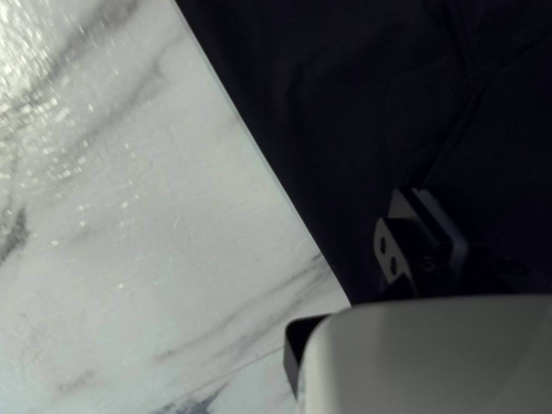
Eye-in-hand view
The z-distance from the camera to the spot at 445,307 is 8.1cm.
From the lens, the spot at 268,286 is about 27.3cm away.
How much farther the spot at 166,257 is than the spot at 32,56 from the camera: 5.4cm.
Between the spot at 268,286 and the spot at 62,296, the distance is 13.4cm.
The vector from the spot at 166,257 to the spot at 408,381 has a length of 20.7cm.
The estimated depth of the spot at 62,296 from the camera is 25.0cm.
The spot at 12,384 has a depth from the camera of 26.8cm.
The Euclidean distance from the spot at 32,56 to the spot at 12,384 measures 21.9cm.
